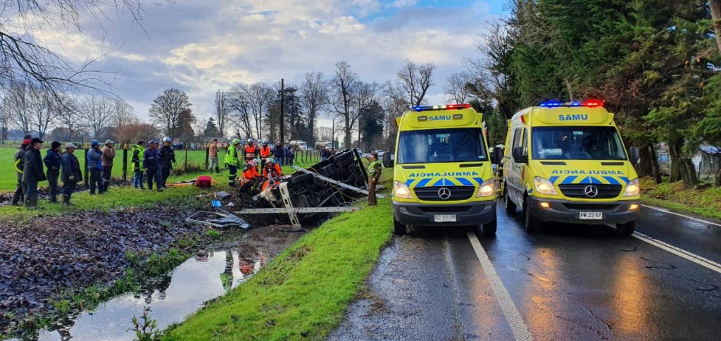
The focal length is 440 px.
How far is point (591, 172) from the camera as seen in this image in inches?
327

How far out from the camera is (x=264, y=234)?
12.9 meters

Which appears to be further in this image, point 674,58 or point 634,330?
point 674,58

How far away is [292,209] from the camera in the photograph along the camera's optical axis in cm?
1377

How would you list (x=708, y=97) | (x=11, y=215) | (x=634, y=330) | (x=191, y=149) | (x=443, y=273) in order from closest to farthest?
(x=634, y=330), (x=443, y=273), (x=11, y=215), (x=708, y=97), (x=191, y=149)

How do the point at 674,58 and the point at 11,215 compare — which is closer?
the point at 11,215

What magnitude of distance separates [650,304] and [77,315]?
7762 mm

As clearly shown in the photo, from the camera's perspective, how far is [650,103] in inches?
639

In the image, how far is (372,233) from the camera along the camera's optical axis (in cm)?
916

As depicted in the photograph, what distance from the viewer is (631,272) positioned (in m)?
6.43

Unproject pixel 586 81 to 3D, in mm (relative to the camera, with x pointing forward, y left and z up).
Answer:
(19500, -9974, 3937)

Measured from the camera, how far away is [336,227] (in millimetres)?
10719

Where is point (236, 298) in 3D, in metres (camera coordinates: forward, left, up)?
(6.50, 1.83, -1.88)

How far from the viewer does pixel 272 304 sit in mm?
5469

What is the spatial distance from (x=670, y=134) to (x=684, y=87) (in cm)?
158

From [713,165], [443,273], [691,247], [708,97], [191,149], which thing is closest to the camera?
[443,273]

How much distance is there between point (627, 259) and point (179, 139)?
2814 inches

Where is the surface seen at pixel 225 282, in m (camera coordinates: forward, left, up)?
(8.46, 2.59, -2.15)

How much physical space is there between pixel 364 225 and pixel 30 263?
250 inches

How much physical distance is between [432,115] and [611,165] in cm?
359

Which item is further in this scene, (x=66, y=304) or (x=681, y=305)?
(x=66, y=304)

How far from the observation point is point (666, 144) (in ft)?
58.7

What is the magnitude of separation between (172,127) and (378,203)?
210ft
